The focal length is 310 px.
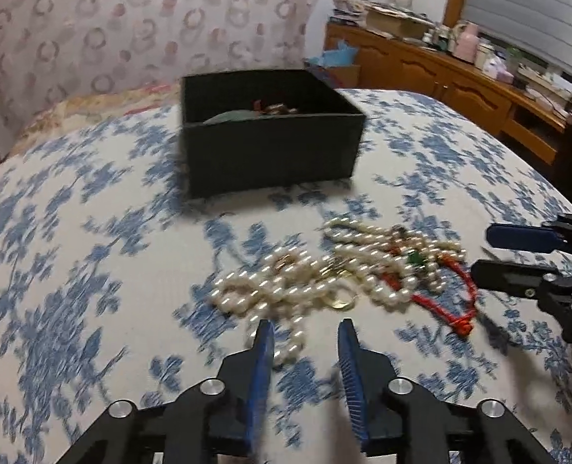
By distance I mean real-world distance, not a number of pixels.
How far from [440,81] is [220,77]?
1459mm

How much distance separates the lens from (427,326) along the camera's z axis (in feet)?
0.491

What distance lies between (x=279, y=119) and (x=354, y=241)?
9.1 centimetres

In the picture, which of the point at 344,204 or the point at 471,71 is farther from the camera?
the point at 471,71

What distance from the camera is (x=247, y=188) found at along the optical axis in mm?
221

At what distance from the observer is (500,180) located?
11.03 inches

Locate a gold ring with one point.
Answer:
(339,304)

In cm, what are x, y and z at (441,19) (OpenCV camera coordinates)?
(98.5, -143.7, 147.8)

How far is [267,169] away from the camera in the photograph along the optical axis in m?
0.214

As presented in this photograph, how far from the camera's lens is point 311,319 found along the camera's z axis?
151 millimetres

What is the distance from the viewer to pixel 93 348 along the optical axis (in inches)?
5.01

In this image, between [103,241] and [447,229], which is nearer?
[103,241]

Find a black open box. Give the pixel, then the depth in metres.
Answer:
(270,130), 0.193 metres

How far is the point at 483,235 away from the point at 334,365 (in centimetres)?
16.6

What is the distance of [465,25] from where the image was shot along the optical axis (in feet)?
3.941

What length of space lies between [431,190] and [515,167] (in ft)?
0.620

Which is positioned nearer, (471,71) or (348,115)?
(348,115)

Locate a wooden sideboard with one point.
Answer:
[457, 77]

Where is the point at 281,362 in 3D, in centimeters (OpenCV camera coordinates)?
(-0.3, 6.0, 13.3)

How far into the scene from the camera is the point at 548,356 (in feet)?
0.429

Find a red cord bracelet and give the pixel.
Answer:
(462, 307)
